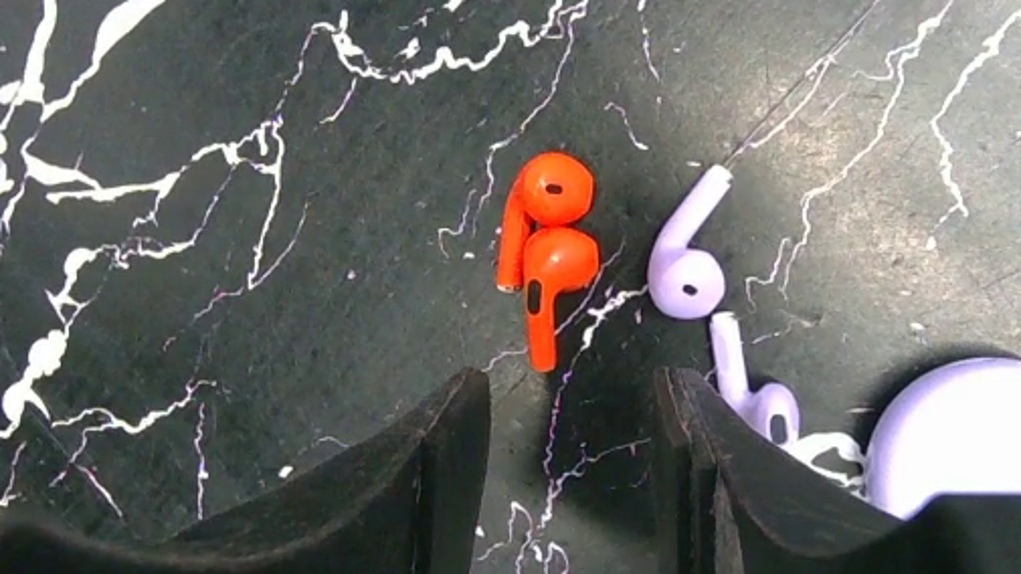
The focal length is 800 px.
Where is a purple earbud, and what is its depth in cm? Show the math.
Location: (684, 275)
Endpoints: (684, 318), (691, 189)
Apparent size = sqrt((691 - 684)^2 + (318 - 189)^2) = 129 px
True size ≈ 2.8 cm
Distance from the camera = focal length * true size / apparent size = 800 * 2.8 / 129 = 17.4 cm
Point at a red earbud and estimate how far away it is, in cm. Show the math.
Location: (550, 195)
Endpoints: (499, 252), (580, 162)
Apparent size = sqrt((580 - 499)^2 + (252 - 162)^2) = 121 px
True size ≈ 2.7 cm
Distance from the camera = focal length * true size / apparent size = 800 * 2.7 / 121 = 17.9 cm
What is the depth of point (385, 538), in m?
0.076
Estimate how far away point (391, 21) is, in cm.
18.0
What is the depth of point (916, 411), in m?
0.158
